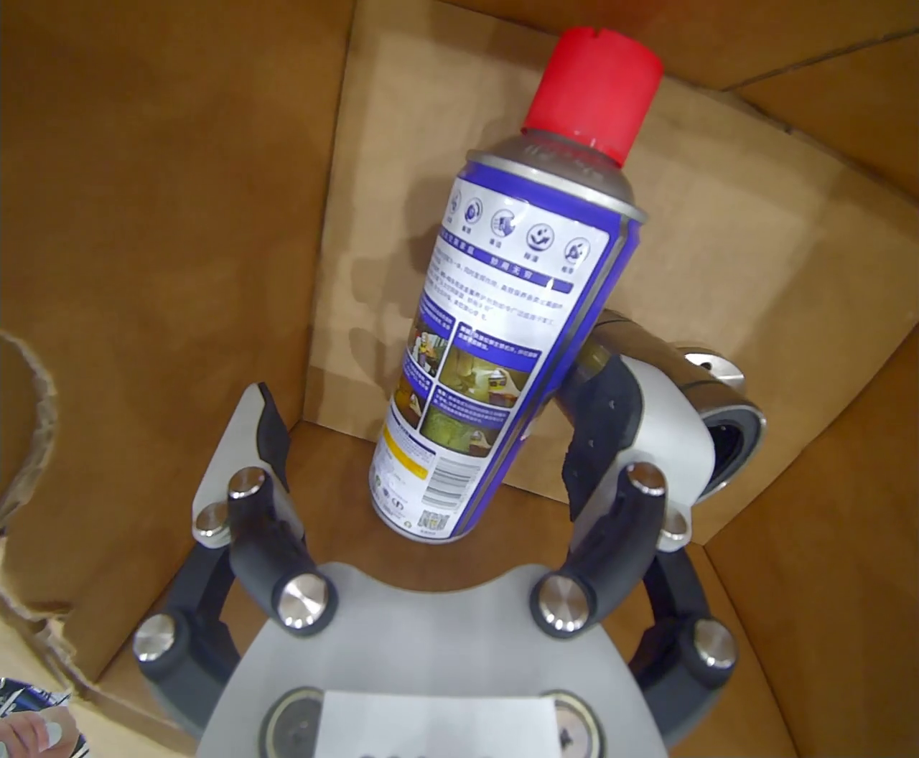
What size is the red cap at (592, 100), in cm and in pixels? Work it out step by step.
True size ≈ 2.8 cm
Edge pixels: (576, 141), (619, 33)
Size in the image = √((619 − 576)² + (141 − 33)²) = 116 px
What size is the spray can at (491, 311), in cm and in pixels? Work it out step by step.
True size ≈ 17.9 cm
Edge pixels: (382, 517), (636, 42)
Size in the image = √((636 − 382)² + (517 − 42)²) = 539 px
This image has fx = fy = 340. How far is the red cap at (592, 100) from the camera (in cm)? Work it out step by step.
Distance from the camera = focal length × true size / size in the image = 340 × 2.8 / 116 = 8.2 cm
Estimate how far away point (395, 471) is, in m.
0.136
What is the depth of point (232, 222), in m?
0.105
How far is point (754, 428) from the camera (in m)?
0.103
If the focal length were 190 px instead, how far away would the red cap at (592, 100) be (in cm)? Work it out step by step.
Distance from the camera = focal length × true size / size in the image = 190 × 2.8 / 116 = 4.6 cm
